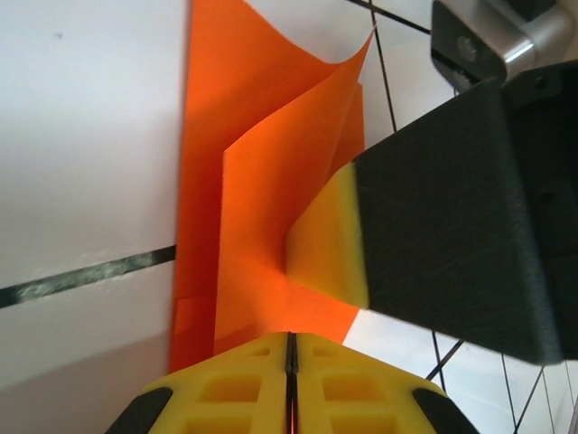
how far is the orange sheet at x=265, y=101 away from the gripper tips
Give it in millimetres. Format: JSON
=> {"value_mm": 85}
